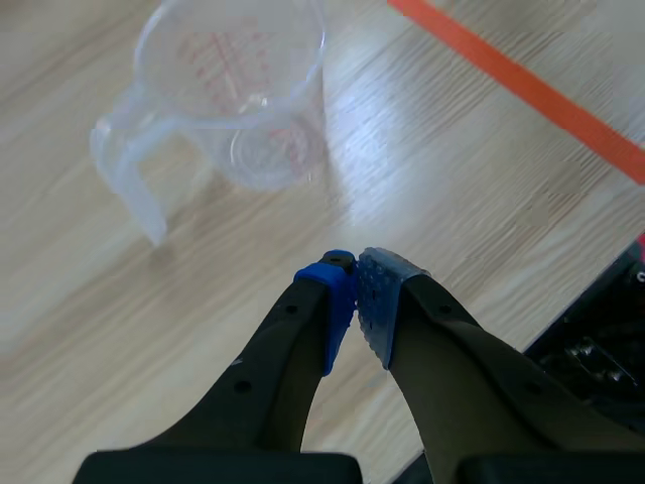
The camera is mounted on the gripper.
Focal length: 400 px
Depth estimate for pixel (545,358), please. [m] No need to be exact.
About 0.39 m.

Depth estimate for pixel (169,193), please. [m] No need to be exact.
About 0.26 m.

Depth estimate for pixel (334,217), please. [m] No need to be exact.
About 0.24 m.

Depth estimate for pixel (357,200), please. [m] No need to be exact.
About 0.25 m.

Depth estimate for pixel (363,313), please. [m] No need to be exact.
About 0.13 m.

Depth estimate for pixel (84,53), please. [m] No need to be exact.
About 0.31 m.

